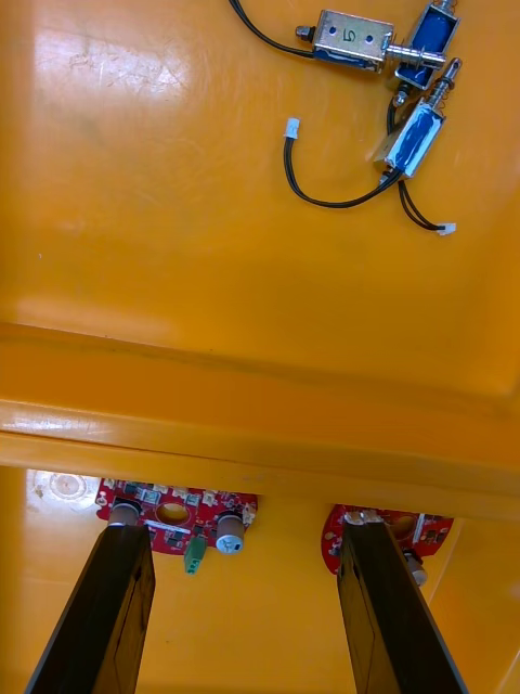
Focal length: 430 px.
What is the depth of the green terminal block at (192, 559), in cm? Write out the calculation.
True size ≈ 2.2 cm
Opposite edges: (187, 573), (201, 537)
Apparent size = √((201 − 187)² + (573 − 537)²) = 39 px
Distance from the camera = focal length × true size ÷ apparent size = 430 × 2.2 ÷ 39 = 24.3 cm
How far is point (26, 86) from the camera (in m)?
0.184
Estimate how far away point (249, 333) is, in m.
0.227
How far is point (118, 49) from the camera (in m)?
0.182
